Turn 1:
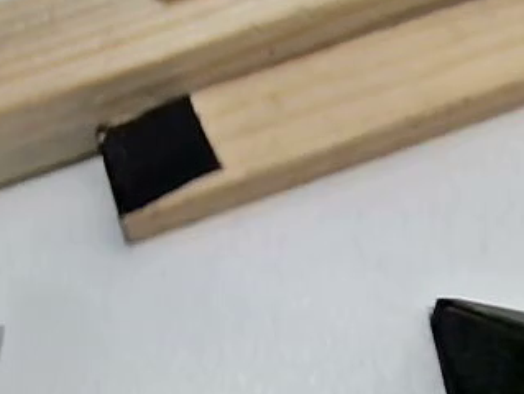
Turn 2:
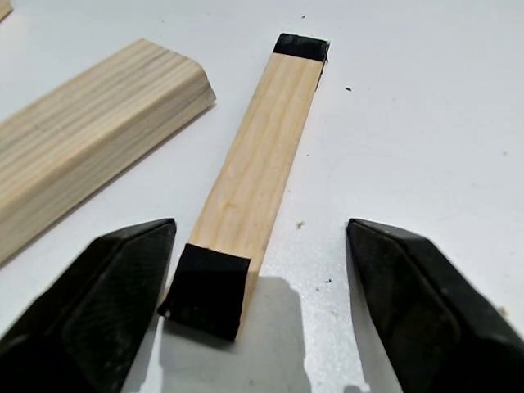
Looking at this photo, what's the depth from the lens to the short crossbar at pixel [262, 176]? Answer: 0.098 m.
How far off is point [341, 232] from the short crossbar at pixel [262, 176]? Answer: 0.040 m.
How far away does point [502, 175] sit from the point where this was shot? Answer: 0.113 m.
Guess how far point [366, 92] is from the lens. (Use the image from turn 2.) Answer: 0.135 m.
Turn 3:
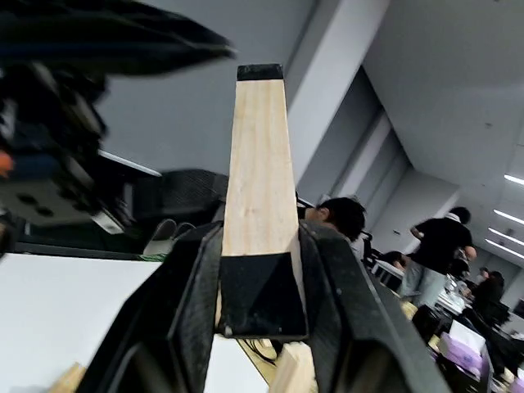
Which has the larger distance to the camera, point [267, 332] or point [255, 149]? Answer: Point [255, 149].
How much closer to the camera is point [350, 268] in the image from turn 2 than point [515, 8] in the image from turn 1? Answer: 0.038 m.
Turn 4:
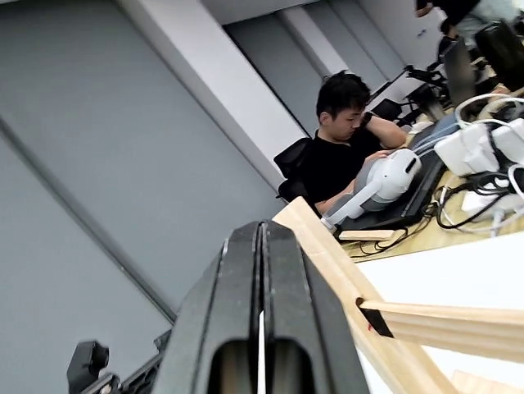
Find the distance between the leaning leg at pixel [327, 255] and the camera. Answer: 0.193 m.
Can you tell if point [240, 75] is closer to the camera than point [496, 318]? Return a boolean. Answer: False
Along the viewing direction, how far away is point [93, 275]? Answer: 1.312 m.
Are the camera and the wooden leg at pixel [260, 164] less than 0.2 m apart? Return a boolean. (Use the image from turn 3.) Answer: True
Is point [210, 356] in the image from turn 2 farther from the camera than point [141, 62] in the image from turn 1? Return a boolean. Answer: False
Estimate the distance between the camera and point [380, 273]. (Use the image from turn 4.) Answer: 0.444 m.
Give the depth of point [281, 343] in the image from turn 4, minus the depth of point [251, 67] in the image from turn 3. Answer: -0.092 m.
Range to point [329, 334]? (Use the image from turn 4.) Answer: 0.057 m.
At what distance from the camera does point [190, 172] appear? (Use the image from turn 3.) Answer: 0.166 m.
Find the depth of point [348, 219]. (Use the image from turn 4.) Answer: 0.719 m.
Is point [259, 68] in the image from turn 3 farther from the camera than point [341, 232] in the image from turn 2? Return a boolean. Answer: True
